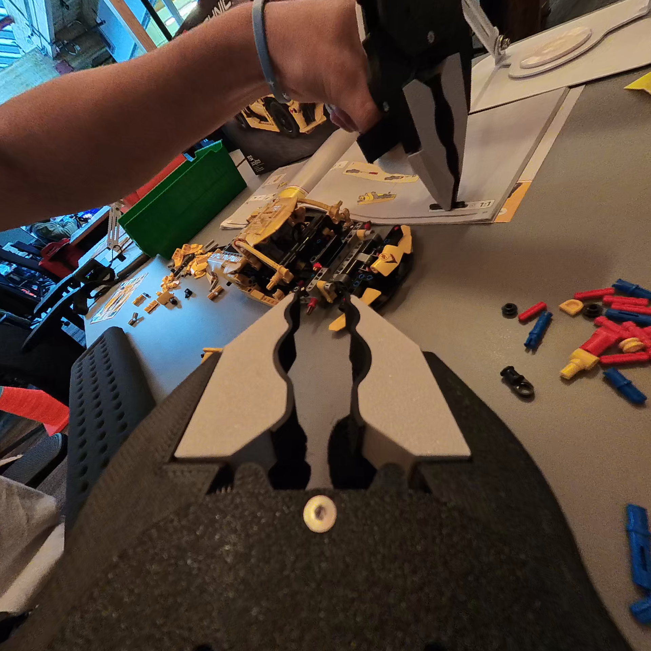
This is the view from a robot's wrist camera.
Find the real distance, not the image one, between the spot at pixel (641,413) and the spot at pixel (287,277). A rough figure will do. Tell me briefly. Looks like 23 cm.
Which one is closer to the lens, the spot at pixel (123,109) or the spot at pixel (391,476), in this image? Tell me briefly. The spot at pixel (391,476) is closer to the camera.
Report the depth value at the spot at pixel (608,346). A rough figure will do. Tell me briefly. Close to 13 cm.
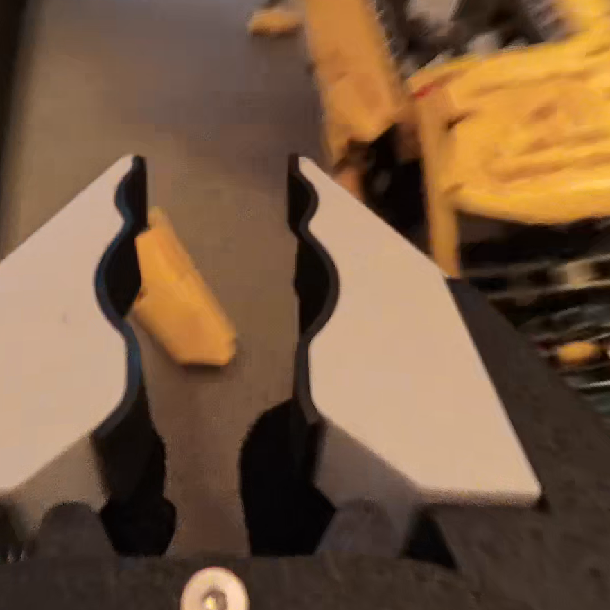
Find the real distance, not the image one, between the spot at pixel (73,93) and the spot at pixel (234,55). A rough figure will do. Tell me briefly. Looks like 9 cm.
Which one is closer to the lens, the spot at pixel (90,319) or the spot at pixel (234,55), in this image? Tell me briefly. The spot at pixel (90,319) is closer to the camera.
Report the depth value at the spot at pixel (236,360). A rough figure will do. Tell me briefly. Close to 22 cm.
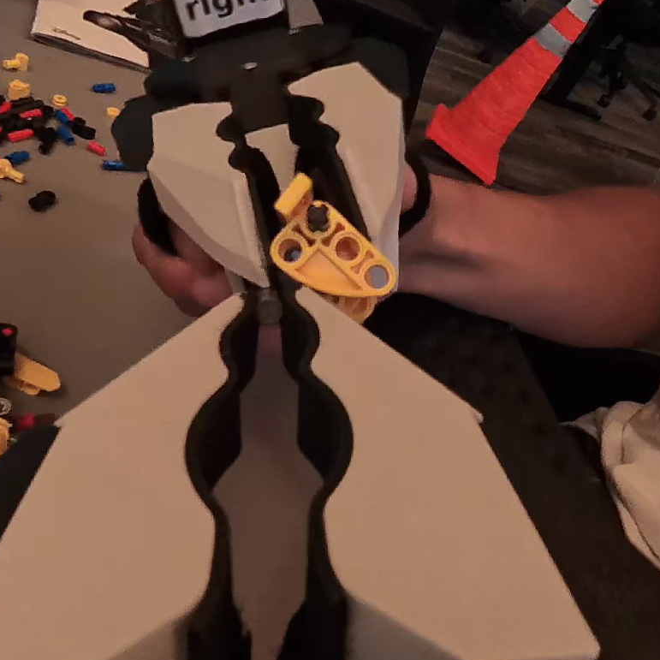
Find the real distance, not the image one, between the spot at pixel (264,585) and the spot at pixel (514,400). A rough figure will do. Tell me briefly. Looks like 17 cm.
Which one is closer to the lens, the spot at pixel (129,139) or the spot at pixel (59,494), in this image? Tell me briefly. The spot at pixel (59,494) is closer to the camera.
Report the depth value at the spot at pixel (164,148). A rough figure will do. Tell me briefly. Close to 19 cm.
